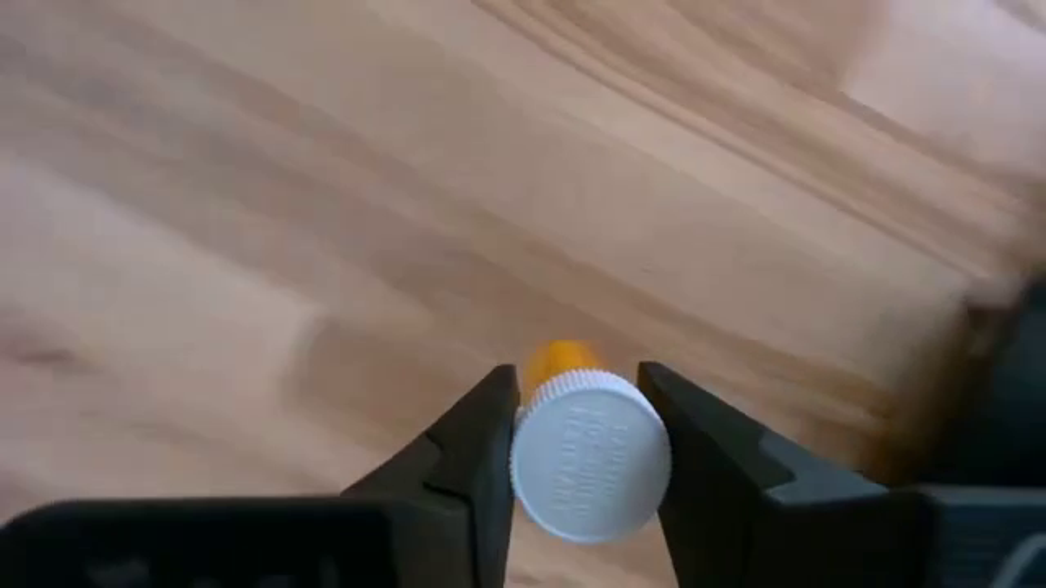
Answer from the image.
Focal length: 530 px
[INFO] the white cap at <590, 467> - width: 2.5 centimetres
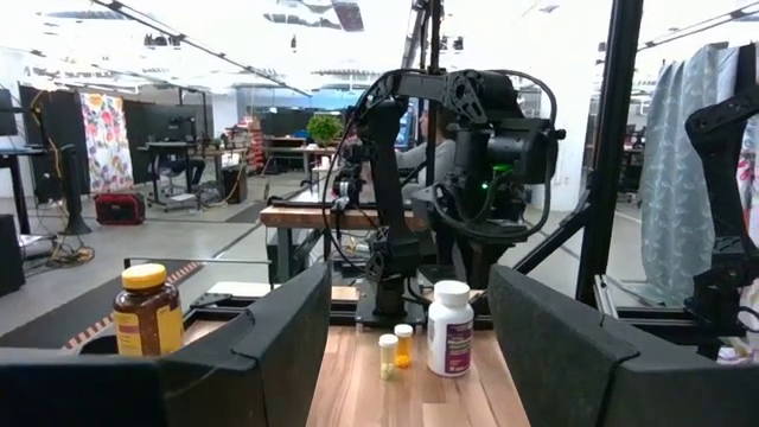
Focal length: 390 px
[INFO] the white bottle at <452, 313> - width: 6.1 centimetres
